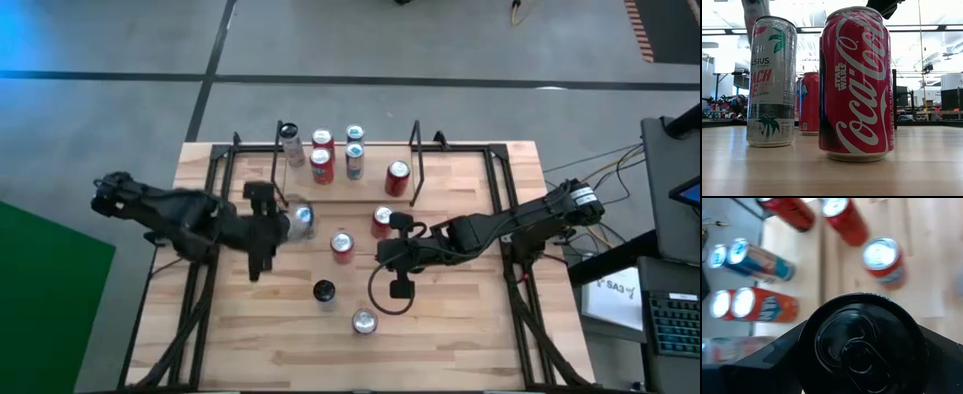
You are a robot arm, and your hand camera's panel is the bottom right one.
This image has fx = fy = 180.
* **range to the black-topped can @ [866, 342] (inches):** 2.9
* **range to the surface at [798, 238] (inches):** 18.2
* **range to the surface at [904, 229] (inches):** 15.0
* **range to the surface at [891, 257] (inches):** 10.2
